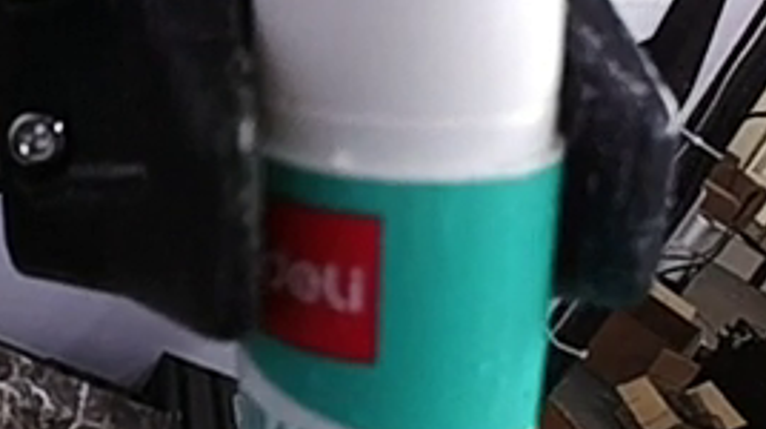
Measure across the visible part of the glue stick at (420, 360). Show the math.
Real span ≈ 2.1 cm
Edge pixels: (245, 355), (542, 364)
Span in pixels = sqrt((542 - 245)^2 + (364 - 355)^2) = 297 px
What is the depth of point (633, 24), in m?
0.41
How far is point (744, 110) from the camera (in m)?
0.74
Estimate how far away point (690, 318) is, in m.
3.71
